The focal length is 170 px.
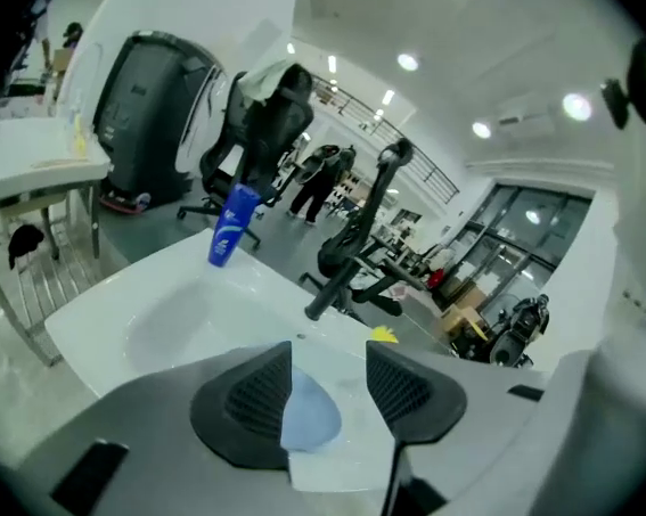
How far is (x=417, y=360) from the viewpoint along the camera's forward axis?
0.060 m

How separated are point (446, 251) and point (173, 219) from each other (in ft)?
18.282

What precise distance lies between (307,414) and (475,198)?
6773 mm

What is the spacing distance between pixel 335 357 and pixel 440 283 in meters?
5.208

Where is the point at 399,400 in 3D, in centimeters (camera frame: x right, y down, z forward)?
(3.4, 6.4, 5.9)

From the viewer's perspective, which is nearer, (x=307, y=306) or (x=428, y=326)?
(x=307, y=306)

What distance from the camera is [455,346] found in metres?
2.279

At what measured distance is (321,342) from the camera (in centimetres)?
37.6

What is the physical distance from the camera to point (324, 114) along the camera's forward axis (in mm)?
4600

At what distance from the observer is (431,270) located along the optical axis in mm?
4465

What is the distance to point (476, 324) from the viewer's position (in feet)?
8.183

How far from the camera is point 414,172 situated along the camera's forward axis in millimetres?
5073

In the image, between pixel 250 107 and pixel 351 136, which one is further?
pixel 351 136

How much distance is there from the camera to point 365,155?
5099mm

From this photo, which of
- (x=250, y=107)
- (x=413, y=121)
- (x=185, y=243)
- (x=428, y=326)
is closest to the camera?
(x=185, y=243)

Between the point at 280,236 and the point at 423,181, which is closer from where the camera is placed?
the point at 280,236

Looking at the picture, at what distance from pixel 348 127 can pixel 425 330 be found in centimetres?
593.1

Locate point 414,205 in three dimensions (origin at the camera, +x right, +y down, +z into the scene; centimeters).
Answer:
(326.6, -189.9, 560.9)

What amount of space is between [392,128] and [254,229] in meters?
5.792

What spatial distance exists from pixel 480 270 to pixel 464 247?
99.8 cm

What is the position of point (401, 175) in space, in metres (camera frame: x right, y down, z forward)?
(2.640, -2.785, 5.186)

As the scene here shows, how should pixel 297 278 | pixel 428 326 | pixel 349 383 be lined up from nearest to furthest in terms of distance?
pixel 349 383
pixel 297 278
pixel 428 326

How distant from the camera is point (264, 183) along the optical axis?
94.9 centimetres
